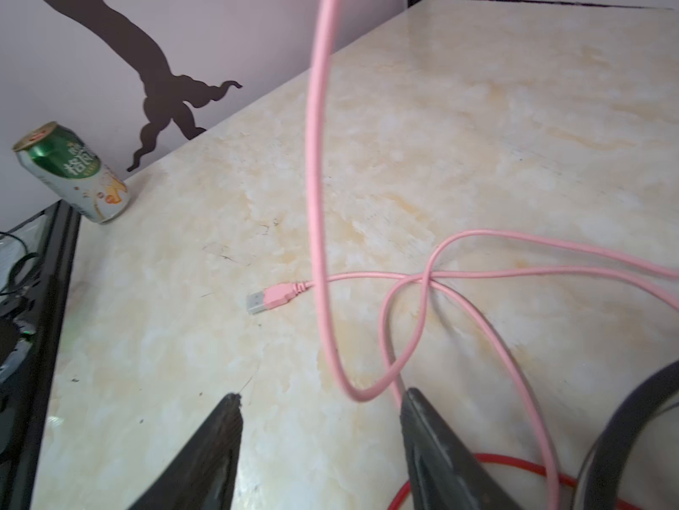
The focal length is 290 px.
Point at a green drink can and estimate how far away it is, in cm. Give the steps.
Position in the image: (53, 153)
Opposite edges: (56, 192), (91, 151)
Size in pixels = √((91 − 56)² + (192 − 151)²) = 54 px
Actual size ≈ 6.3 cm
Distance from the camera = focal length × actual size ÷ size in pixels = 290 × 6.3 ÷ 54 = 33.8 cm
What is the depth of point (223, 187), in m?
0.361
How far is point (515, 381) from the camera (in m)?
0.151
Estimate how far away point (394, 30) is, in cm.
49.4
